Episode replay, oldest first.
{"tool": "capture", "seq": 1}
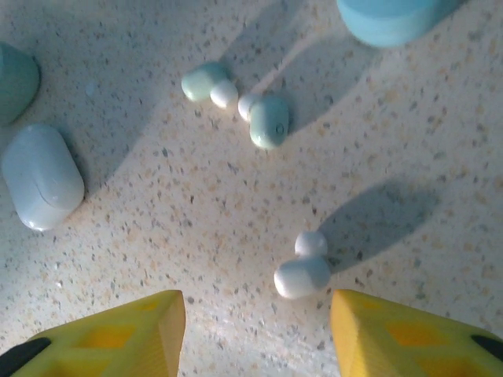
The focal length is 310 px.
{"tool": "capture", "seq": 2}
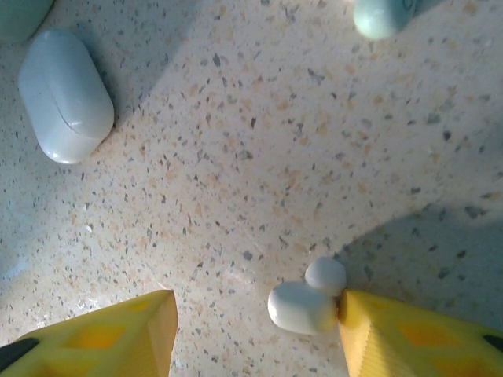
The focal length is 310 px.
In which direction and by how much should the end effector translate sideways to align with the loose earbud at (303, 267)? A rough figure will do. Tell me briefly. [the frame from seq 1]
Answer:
Around 2 cm to the right.
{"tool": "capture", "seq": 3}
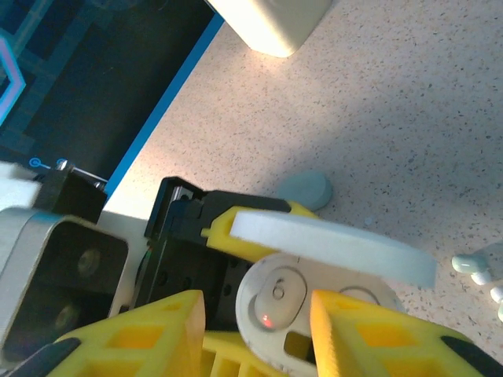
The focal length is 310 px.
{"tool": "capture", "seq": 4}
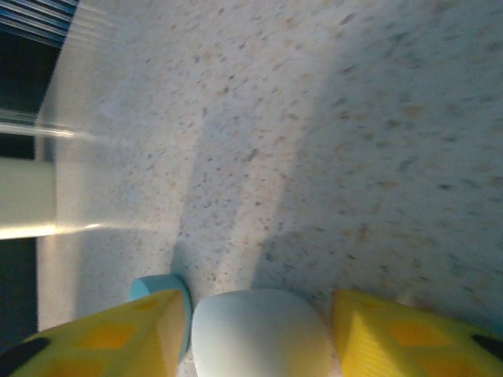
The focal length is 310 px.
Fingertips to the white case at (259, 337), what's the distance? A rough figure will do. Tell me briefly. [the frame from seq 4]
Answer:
My estimate: 1 cm.
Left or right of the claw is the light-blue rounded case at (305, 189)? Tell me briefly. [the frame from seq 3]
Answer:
Right for the light-blue rounded case at (305, 189).
